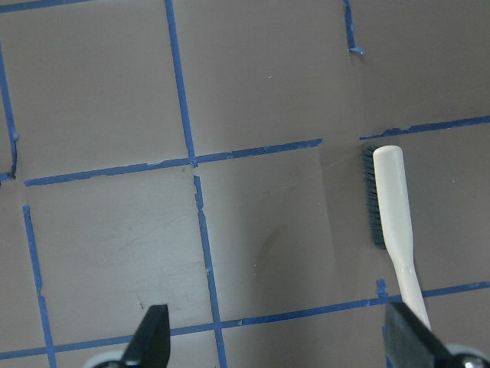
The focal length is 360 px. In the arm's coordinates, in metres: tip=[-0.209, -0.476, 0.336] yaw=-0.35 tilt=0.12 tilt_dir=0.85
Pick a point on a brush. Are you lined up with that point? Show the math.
Brush: at (388, 207)
Spot straight below the gripper: (247, 225)
Error right in the image ≈ 0.178 m
Error up in the image ≈ 0.026 m
Image right, in the arm's axes = (cos(yaw), sin(yaw)) = (cos(-0.35), sin(-0.35)) = (0.939, -0.343)
Image up, in the arm's axes = (-sin(yaw), cos(yaw)) = (0.343, 0.939)
Move = error right * image right + error up * image up = 0.178 * (0.939, -0.343) + 0.026 * (0.343, 0.939) = (0.176, -0.037) m
New position = tip + move = (-0.209, -0.476) + (0.176, -0.037) = (-0.033, -0.513) m
Distance to move = sqrt(0.176^2 + (-0.037)^2) = 0.180 m
Lined up (within 0.02 m)? 0.180 >= 0.02, so no
